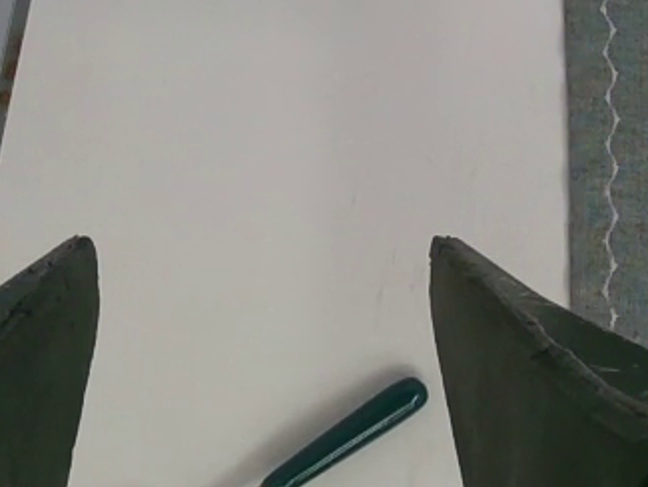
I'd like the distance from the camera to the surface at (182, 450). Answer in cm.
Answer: 37.2 centimetres.
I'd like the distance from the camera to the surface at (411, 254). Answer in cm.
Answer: 37.3 centimetres.
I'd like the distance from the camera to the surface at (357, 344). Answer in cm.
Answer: 37.1 centimetres.
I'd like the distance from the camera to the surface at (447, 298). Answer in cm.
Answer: 13.7 centimetres.
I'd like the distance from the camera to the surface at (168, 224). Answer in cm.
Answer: 38.0 centimetres.
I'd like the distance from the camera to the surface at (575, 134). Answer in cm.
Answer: 37.4 centimetres.
